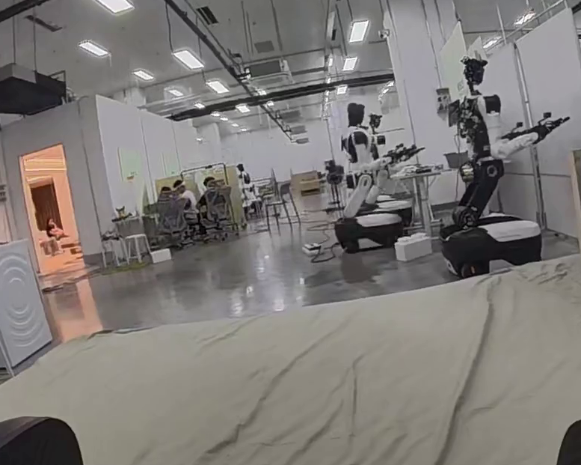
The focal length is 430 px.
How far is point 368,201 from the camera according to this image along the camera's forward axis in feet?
16.088

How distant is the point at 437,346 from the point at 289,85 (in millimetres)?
8477

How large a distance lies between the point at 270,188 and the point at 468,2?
5.956 metres

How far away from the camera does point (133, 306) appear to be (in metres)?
4.054

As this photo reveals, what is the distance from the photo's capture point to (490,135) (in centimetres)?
257.7

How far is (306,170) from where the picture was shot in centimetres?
827.5

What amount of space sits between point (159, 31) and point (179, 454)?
360.12 inches

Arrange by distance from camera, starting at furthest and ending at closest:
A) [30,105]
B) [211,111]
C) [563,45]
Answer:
[211,111] → [30,105] → [563,45]

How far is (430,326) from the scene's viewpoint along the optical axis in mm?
1044

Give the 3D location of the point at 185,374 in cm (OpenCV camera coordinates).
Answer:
(-26.9, 35.7, 102.1)

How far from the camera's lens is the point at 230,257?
5.892 meters

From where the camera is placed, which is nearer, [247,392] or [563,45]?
[247,392]

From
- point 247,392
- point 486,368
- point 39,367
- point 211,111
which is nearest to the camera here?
point 486,368

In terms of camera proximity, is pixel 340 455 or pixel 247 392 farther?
pixel 247 392

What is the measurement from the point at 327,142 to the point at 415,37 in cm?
283.2

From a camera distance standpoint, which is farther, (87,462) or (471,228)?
(471,228)

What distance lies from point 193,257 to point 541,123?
5116 millimetres

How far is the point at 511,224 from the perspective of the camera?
8.855 ft

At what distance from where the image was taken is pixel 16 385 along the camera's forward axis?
1.081 m

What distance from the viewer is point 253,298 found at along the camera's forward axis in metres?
3.587

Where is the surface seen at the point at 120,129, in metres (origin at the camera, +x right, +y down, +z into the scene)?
(-3.340, -1.982, 7.802)

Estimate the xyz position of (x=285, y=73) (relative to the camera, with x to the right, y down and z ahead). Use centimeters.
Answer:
(-13.9, -338.3, 866.5)

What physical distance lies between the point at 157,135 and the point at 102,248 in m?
2.569
